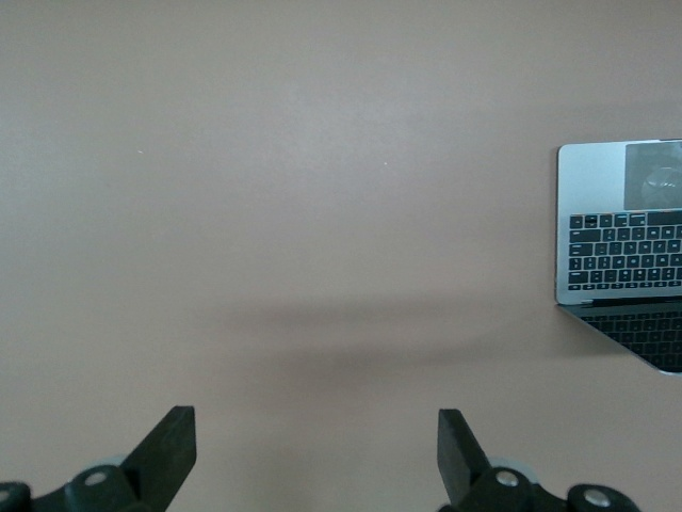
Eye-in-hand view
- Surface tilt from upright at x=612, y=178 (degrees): 90
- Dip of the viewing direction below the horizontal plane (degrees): 83
